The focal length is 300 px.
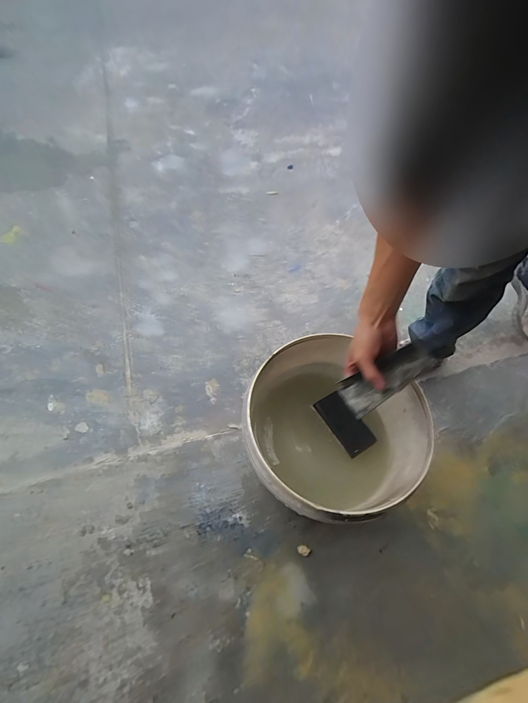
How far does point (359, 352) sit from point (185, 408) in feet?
1.923

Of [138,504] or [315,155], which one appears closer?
[138,504]

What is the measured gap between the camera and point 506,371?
965 mm

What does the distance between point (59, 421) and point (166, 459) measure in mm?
334

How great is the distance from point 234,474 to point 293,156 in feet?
5.166

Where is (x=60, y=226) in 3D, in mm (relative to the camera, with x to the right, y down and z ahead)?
(-818, -502, 1213)

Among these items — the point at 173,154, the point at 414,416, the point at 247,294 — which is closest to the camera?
the point at 414,416

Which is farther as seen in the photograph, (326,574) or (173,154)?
(173,154)

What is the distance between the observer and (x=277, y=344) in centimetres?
99.0

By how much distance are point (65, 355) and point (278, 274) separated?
77.9 centimetres

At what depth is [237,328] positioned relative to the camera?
1029 mm

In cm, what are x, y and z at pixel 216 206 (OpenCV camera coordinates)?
(-20.8, -64.0, 133.0)

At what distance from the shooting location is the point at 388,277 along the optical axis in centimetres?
43.1

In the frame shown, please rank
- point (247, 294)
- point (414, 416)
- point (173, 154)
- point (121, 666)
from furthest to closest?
point (173, 154)
point (247, 294)
point (121, 666)
point (414, 416)

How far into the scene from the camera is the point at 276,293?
1116 millimetres

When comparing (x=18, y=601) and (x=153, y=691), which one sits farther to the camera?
(x=18, y=601)

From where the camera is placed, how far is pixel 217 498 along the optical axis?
0.754m

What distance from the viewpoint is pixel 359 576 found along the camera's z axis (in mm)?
682

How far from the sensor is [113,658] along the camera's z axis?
604 millimetres

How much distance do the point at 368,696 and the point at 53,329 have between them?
124.6 cm

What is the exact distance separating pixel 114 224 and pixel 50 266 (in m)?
0.308

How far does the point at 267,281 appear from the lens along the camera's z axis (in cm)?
114.5

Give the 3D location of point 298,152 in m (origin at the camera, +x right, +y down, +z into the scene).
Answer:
(0.186, -1.061, 1.606)
